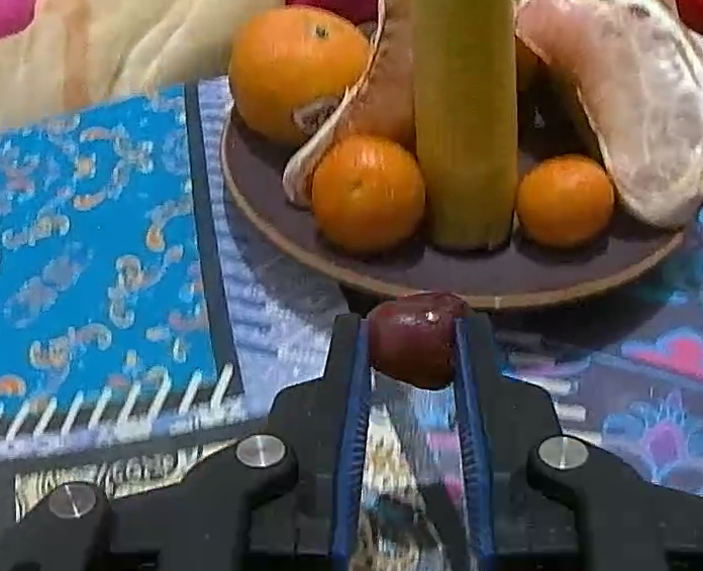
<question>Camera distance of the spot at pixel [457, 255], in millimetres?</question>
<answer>210</answer>
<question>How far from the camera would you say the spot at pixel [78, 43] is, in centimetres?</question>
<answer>43.0</answer>
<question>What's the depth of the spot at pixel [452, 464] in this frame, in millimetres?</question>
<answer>170</answer>
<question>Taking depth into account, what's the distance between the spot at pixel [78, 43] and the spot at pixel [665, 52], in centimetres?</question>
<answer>42.2</answer>
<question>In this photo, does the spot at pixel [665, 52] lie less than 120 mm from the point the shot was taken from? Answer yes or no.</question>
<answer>No.</answer>
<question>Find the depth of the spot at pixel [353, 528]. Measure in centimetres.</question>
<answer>8.0</answer>
